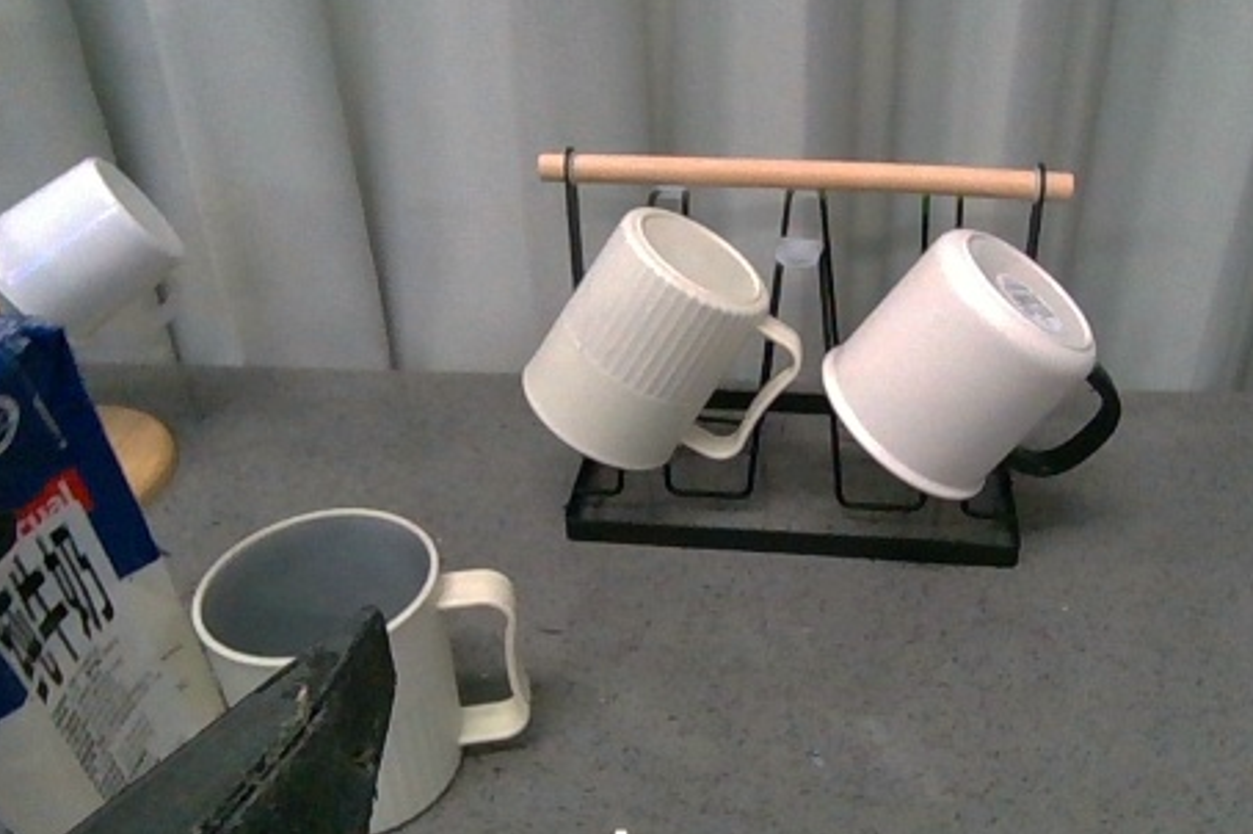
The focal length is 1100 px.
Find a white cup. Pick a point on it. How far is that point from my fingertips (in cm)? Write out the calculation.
Where the fingertips would meet: pixel (819, 635), depth ≈ 10.0 cm
White cup: pixel (78, 247), depth ≈ 52.5 cm
Ahead = object depth − fingertip depth = 52.5 − 10.0 = 42.5 cm
Right of the fingertips ≈ -32.3 cm
Down from the fingertips ≈ -9.0 cm
Total distance = √(ahead² + right² + down²) = √(42.5² + (-32.3)² + (-9.0)²) = 54.1 cm
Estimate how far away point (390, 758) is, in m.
0.39
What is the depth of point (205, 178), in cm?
63.3
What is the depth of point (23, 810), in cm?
32.5
